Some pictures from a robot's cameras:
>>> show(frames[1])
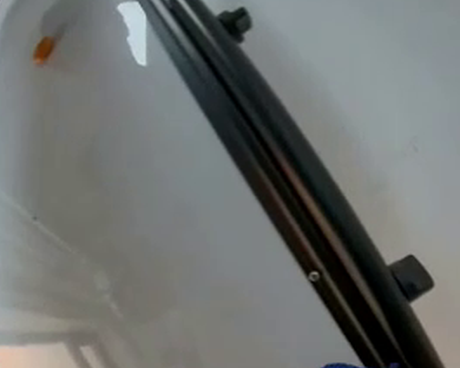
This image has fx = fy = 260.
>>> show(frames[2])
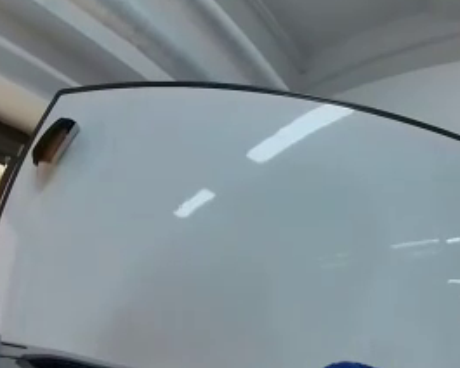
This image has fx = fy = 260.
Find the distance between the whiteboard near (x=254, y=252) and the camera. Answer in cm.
About 45.4 centimetres.

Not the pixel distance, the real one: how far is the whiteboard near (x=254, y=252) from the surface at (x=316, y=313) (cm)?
About 15.4 centimetres.

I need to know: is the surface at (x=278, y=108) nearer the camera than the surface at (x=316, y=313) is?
Nope.

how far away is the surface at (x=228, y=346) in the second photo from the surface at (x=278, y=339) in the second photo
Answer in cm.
About 8.5 centimetres.

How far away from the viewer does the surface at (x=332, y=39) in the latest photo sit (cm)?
About 203.0 centimetres.

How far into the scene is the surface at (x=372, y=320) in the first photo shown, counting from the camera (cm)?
About 10.7 centimetres.

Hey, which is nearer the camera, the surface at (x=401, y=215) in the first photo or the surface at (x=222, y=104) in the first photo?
The surface at (x=222, y=104) in the first photo.

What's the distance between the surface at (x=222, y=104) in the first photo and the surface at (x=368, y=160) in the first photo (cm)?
About 24.2 centimetres.

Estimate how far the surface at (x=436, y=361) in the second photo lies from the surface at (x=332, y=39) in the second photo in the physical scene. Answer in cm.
About 232.9 centimetres.

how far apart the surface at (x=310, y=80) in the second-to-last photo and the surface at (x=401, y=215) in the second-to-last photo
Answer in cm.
About 23.4 centimetres.

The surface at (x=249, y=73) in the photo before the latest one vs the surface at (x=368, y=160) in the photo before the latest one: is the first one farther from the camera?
Nope.

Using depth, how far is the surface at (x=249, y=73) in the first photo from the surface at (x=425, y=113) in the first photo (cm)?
About 23.5 centimetres.

